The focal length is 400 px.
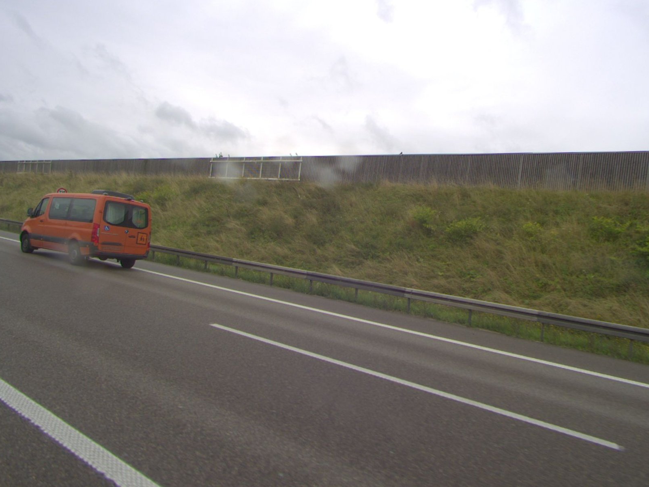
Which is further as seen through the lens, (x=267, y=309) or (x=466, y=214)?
(x=466, y=214)

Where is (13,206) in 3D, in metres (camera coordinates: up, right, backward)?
(3.62, -32.15, -43.29)

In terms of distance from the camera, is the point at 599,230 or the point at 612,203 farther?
the point at 612,203

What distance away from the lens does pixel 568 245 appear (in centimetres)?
1612

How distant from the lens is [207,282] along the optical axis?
45.3 feet

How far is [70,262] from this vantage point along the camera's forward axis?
1423cm

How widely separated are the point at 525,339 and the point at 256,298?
737 centimetres

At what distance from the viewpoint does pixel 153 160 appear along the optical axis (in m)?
42.8

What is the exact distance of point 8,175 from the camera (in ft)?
194

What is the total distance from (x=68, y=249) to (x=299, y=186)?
17.1 metres

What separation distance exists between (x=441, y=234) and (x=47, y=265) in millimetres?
15583

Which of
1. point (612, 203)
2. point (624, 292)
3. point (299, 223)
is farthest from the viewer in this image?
point (299, 223)

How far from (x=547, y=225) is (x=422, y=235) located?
18.8 ft

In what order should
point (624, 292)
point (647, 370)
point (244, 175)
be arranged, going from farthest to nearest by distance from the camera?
point (244, 175), point (624, 292), point (647, 370)

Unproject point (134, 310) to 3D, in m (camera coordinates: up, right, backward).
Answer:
(-1.19, -3.48, -7.52)

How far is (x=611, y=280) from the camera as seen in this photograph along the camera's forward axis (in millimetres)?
13936

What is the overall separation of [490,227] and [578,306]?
6.52 m

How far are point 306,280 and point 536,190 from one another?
13552 mm

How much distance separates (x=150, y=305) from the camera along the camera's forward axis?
8.11 meters

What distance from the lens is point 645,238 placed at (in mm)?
15018

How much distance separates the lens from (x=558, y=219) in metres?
17.9

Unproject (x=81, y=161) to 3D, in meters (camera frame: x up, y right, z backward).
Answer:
(9.73, -29.97, -51.37)

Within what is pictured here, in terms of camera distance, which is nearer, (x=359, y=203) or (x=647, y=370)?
(x=647, y=370)
